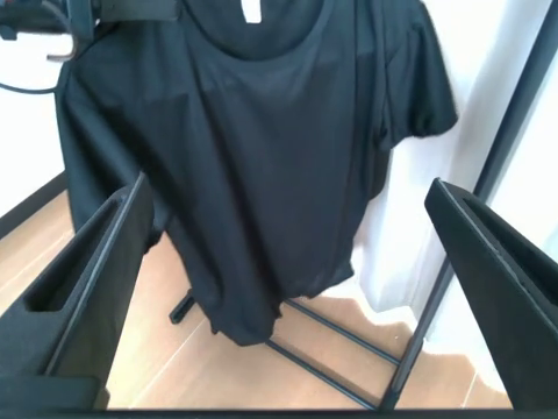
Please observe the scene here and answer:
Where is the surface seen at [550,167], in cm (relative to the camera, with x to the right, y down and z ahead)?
(43.6, -6.8, 61.4)

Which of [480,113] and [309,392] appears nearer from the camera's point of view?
[480,113]

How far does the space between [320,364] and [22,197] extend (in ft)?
4.811

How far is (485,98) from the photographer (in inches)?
24.02

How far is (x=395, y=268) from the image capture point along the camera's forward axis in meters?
1.054

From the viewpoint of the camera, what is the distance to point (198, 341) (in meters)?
1.272

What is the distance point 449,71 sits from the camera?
1.979ft

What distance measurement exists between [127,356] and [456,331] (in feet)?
3.490

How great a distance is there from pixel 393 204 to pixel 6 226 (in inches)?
66.39

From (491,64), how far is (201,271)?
0.543 m

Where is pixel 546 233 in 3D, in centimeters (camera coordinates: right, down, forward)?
(52.3, 4.7, 74.7)

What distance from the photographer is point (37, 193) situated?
1.661m

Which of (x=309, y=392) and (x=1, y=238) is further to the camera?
(x=1, y=238)

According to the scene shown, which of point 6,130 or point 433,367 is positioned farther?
point 6,130

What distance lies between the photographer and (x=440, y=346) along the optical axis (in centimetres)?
118.5

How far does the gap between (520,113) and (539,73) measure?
1.68 inches

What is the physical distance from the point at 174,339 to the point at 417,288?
0.824 m

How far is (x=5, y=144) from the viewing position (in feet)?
4.816

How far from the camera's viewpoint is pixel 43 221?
1678mm

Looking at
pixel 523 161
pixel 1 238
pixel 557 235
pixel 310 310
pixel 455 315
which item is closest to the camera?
pixel 523 161

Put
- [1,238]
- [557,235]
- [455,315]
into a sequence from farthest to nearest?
[1,238], [455,315], [557,235]

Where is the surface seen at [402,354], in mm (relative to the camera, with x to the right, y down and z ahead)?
(385, 455, 1183)

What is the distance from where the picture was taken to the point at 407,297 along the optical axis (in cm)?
118.8
